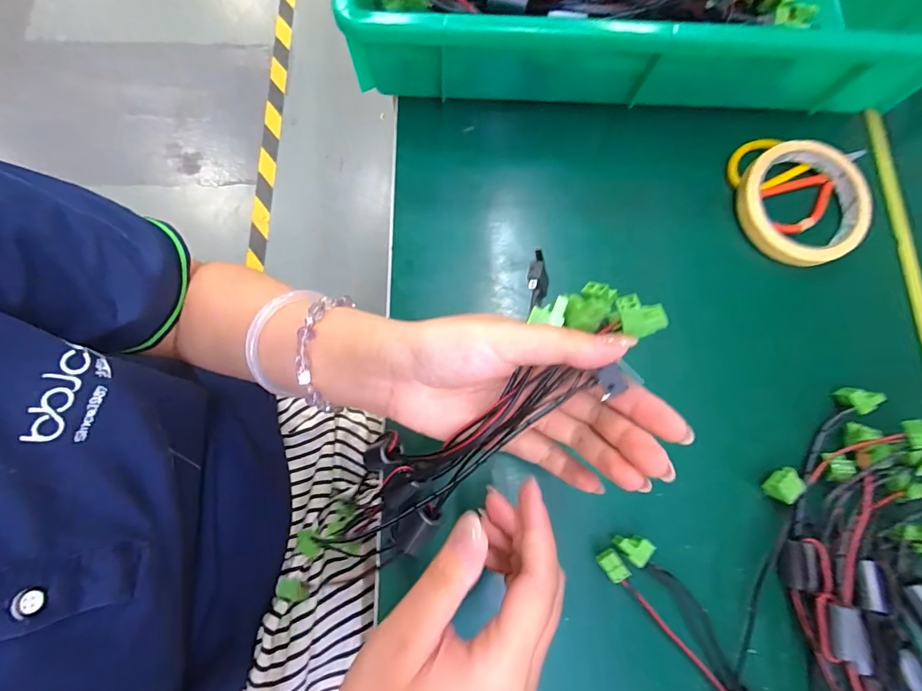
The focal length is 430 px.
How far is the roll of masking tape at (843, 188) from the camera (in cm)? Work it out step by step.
Opposite edges: (734, 203), (872, 203)
Physical span ≈ 10.3 cm
Span in the image = 872 - 734 = 138 px
Depth = focal length · physical span / span in the image = 430 · 10.3 / 138 = 32.1 cm
